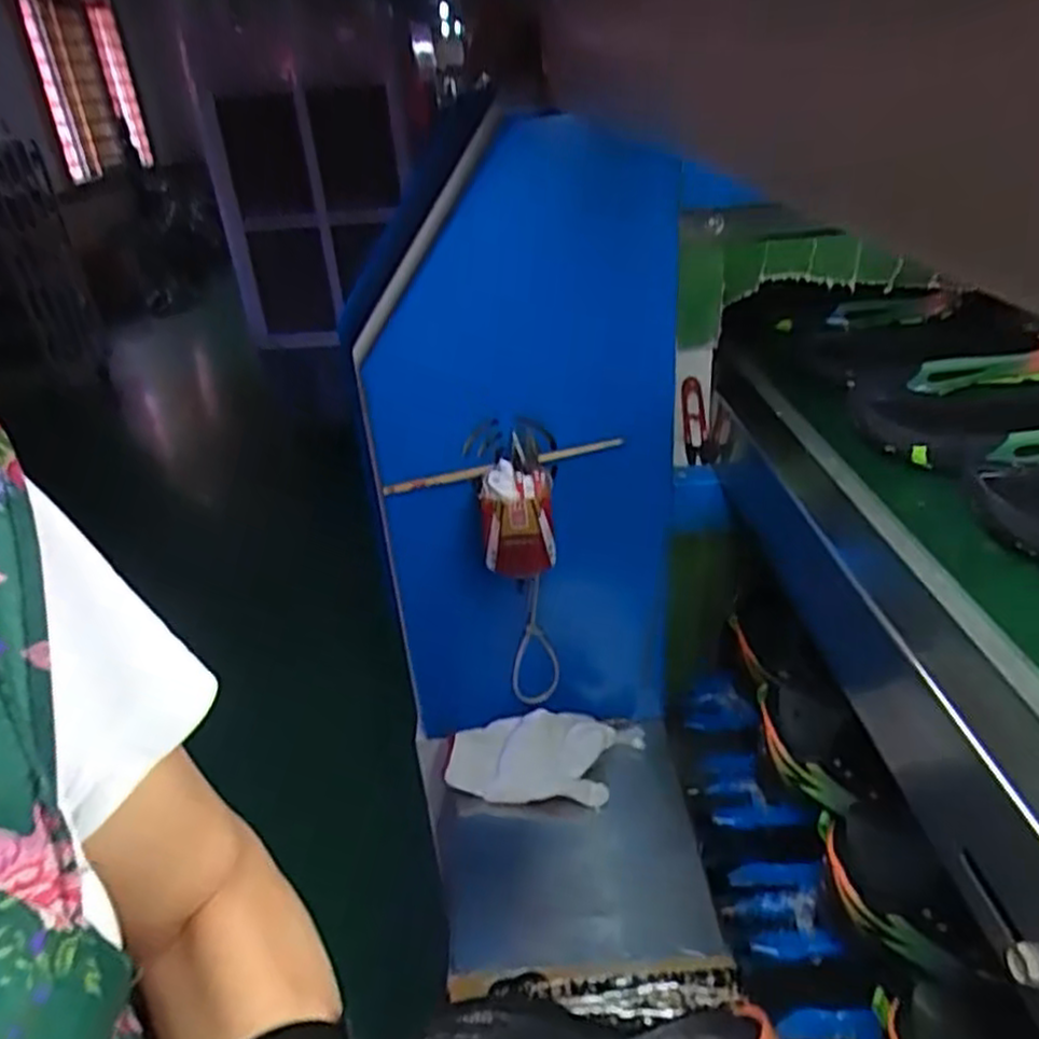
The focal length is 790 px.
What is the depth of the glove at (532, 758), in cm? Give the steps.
Edge pixels: (452, 744), (643, 749)
Physical size ≈ 20.2 cm
Size in the image = √((643 − 452)² + (749 − 744)²) = 191 px
Distance = focal length × physical size / size in the image = 790 × 20.2 / 191 = 83.5 cm
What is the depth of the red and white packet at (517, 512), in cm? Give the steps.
Edge pixels: (506, 459), (514, 579)
Physical size ≈ 11.0 cm
Size in the image = √((514 − 506)² + (579 − 459)²) = 120 px
Distance = focal length × physical size / size in the image = 790 × 11.0 / 120 = 72.4 cm
